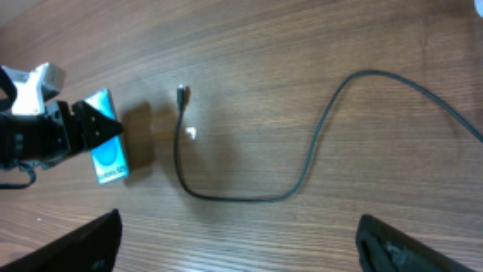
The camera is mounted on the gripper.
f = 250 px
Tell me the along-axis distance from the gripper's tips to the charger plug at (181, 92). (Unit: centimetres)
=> 30.4 centimeters.
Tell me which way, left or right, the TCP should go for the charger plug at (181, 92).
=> Left.
